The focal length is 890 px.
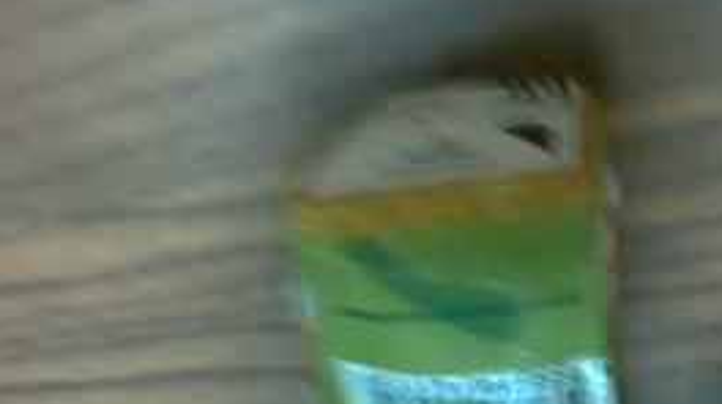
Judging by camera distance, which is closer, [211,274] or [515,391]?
[515,391]

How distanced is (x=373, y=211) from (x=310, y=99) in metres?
0.056

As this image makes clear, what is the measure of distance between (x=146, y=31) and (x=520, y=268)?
90 millimetres

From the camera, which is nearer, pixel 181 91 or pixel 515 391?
pixel 515 391

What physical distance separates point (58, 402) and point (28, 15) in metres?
0.078

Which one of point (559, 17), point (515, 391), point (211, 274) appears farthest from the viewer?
point (211, 274)

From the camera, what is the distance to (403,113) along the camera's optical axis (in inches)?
5.65

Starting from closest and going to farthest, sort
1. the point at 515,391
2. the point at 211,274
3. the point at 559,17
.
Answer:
the point at 515,391, the point at 559,17, the point at 211,274

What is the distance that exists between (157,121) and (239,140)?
0.051 feet

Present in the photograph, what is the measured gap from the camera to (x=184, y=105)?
0.550ft

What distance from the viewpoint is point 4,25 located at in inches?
6.70

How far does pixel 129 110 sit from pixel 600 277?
0.099m

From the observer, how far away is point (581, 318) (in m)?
0.106

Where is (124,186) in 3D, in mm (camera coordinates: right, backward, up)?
(-44, -174, 2)

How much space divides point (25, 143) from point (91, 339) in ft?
0.133

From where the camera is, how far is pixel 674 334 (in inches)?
6.38

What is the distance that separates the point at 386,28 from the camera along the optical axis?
0.516 ft

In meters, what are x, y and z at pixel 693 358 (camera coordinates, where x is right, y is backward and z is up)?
(0.064, -0.163, -0.030)

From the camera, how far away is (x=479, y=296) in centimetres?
10.8

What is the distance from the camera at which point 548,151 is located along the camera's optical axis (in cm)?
11.3

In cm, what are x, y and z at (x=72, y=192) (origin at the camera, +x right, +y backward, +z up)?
(-5.4, -17.7, 0.1)

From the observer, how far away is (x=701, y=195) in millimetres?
154
